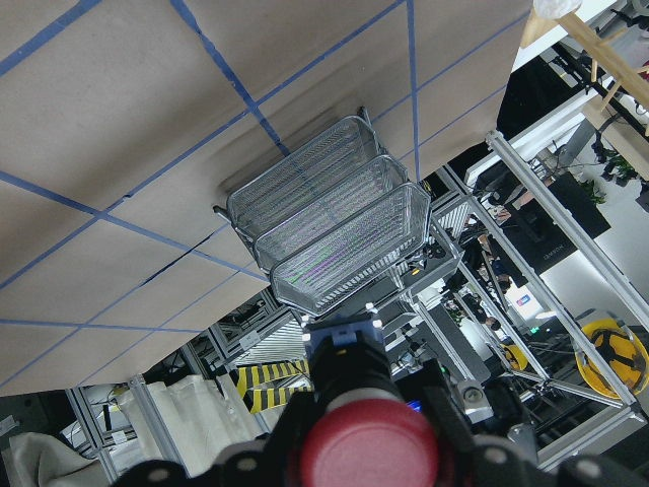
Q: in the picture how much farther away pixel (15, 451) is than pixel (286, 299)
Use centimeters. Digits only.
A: 124.9
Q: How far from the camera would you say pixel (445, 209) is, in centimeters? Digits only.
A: 185.4
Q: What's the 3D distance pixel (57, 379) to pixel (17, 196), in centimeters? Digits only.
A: 66.5
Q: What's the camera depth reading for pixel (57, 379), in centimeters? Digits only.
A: 100.6
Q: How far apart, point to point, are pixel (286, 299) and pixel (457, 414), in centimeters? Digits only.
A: 60.9
